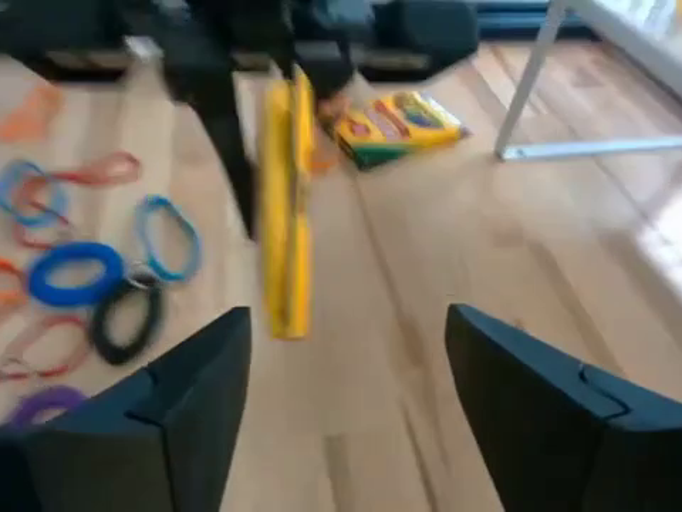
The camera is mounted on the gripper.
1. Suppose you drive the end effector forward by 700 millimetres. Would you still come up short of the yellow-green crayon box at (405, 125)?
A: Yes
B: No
B
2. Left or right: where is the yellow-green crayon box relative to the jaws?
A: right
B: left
A
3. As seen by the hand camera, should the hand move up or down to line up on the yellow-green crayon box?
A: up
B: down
A
